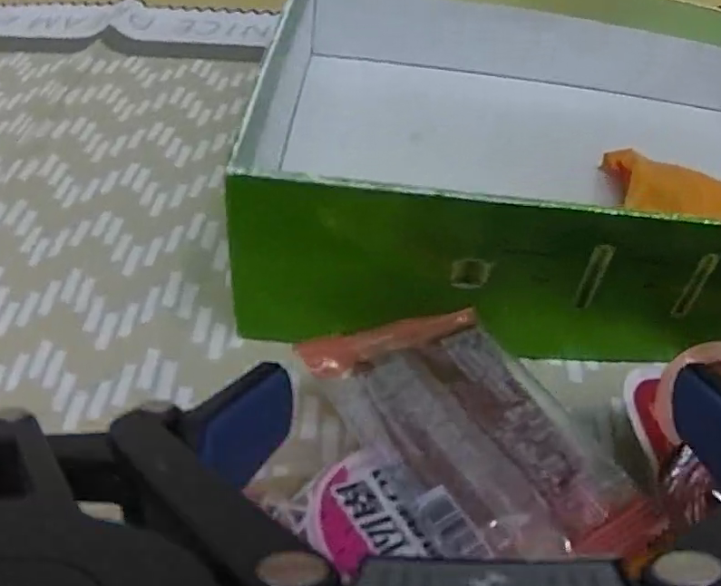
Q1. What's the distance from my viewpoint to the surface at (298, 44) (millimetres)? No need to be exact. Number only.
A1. 308

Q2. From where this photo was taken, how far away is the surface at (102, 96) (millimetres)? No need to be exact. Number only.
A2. 326

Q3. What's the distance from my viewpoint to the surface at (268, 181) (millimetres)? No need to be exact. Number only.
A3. 180

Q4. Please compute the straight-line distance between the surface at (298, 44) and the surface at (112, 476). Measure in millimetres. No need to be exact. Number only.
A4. 257

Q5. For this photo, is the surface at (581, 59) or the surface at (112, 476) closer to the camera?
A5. surface at (112, 476)

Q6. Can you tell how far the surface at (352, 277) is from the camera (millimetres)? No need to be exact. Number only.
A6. 204

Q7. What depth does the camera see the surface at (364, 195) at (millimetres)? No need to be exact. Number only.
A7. 182

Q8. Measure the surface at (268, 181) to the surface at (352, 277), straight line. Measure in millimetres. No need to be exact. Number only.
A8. 41

